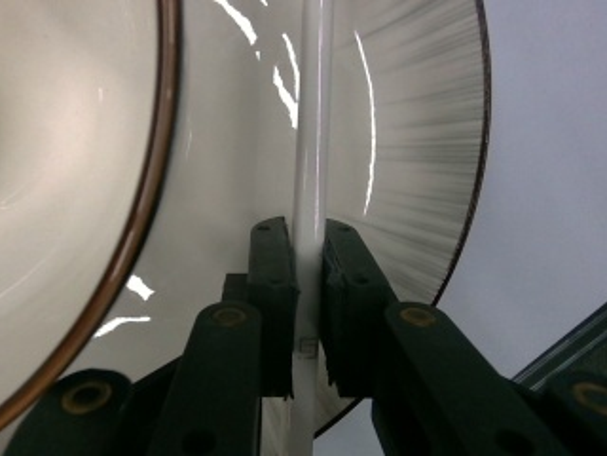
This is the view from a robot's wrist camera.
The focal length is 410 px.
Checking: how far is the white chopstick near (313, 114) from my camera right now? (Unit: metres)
~0.086 metres
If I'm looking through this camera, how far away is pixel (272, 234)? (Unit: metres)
~0.091 metres
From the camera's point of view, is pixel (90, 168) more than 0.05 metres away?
yes
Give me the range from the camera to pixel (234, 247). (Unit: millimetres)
~114 millimetres
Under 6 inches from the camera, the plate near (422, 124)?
yes
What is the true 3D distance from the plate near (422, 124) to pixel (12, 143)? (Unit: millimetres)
~98 millimetres
